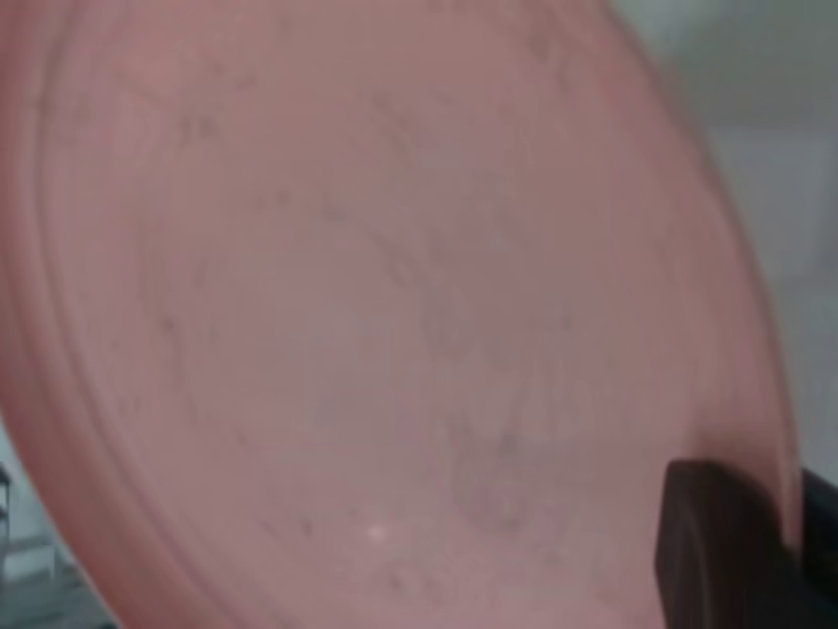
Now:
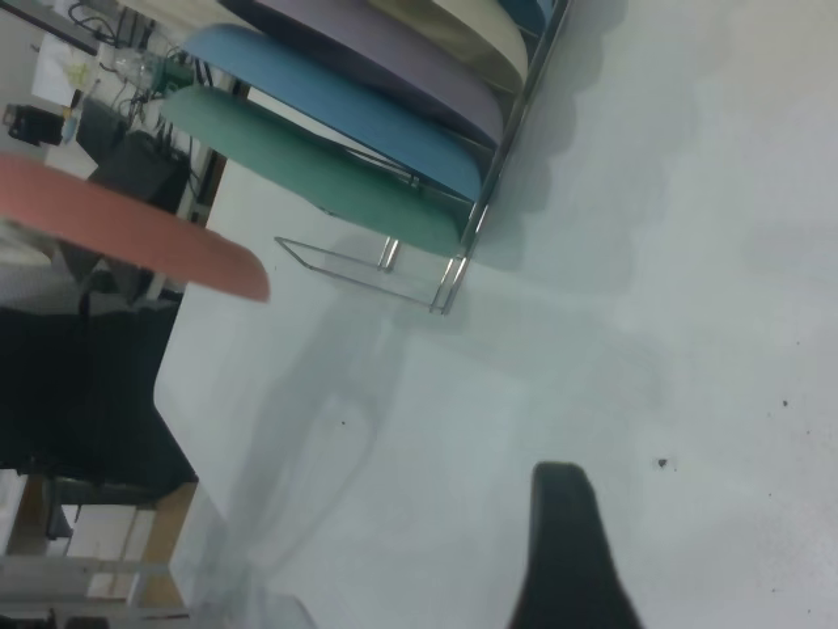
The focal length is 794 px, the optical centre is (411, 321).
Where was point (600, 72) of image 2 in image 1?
out of view
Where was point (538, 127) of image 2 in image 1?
out of view
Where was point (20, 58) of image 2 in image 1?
out of view
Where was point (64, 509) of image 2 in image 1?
out of view
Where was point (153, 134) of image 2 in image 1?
out of view
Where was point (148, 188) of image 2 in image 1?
out of view
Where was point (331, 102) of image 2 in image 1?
out of view
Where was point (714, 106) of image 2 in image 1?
out of view
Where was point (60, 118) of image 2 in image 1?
out of view
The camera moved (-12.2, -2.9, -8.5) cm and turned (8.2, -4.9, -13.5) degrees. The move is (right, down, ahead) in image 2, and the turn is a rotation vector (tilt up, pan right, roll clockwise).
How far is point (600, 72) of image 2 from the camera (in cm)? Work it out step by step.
In image 1: out of view, so can't triangulate
Estimated depth ≈ 47.8 cm
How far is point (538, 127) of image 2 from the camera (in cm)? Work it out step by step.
In image 1: out of view, so can't triangulate
Estimated depth ≈ 51.2 cm
